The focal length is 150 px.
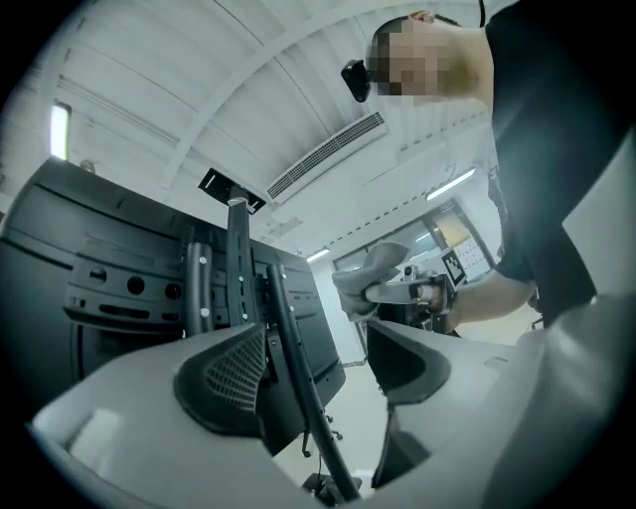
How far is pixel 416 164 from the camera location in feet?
6.656

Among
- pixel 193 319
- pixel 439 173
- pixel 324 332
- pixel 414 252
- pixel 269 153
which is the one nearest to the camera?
pixel 193 319

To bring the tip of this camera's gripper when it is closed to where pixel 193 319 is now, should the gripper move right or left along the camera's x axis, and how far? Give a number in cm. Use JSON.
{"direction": "left", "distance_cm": 19.9}

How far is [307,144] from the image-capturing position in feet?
4.617

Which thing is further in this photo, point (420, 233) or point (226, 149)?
point (420, 233)

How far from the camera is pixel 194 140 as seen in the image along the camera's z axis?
0.888m

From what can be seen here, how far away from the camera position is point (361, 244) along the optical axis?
382.2 centimetres

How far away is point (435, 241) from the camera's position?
9.899 ft

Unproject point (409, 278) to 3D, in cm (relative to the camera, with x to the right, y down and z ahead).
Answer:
(16.5, 5.0, 24.1)

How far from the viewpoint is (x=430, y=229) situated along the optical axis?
3105 mm

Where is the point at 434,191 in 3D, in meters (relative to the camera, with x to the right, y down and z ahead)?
(2.013, -1.029, 2.097)

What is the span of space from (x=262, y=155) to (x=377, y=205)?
2.325 m

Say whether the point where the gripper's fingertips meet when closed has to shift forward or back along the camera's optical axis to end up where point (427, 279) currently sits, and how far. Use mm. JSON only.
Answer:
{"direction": "forward", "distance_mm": 82}

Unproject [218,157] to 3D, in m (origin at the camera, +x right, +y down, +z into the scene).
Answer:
(-0.996, -0.941, 1.202)

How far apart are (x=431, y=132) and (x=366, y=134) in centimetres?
134.8

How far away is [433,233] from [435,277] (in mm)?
3894

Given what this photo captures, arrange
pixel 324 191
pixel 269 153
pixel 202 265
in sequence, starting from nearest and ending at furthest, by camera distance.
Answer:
pixel 202 265 → pixel 269 153 → pixel 324 191

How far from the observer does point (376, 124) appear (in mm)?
1077

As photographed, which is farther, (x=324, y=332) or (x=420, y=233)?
(x=420, y=233)

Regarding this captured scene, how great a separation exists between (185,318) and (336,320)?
3.727 metres

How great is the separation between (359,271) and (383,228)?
12.197 ft

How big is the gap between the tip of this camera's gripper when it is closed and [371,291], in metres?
0.104

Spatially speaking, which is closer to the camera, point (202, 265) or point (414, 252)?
point (202, 265)

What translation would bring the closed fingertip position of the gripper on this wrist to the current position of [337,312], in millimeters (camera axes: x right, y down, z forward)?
(483, 1469, 3428)

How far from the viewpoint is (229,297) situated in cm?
29.2

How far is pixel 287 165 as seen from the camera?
1569 mm

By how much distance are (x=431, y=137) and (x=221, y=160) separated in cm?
273.2
